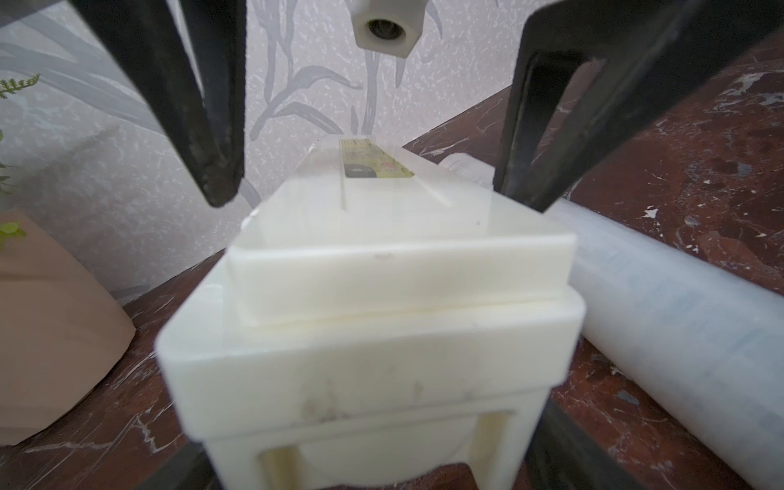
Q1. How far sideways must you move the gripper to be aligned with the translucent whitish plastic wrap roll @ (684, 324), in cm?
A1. It's 12 cm to the right.

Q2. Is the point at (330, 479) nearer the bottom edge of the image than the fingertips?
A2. Yes.

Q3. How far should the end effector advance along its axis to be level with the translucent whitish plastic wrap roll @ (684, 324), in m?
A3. Estimated 0.02 m.

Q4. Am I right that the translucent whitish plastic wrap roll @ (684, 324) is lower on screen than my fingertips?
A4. No.

